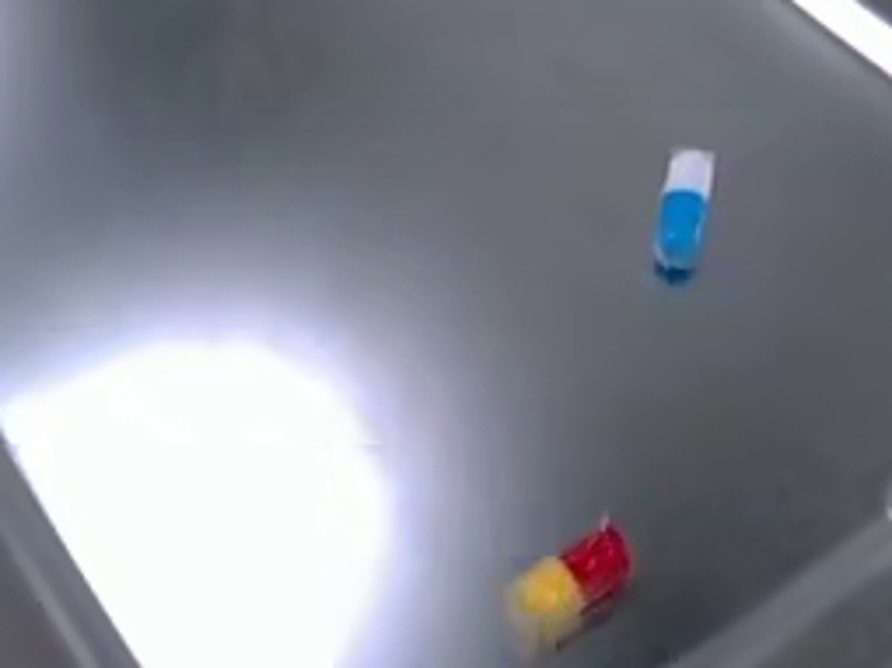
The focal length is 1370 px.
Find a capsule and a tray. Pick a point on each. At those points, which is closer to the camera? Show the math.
Capsule: pixel (585, 578), depth ≈ 18.3 cm
Tray: pixel (148, 1), depth ≈ 25.7 cm
Depths: 18.3 < 25.7
Closer to the camera: capsule
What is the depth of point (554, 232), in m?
0.220
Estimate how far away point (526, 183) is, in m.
0.226
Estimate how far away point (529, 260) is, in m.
0.218
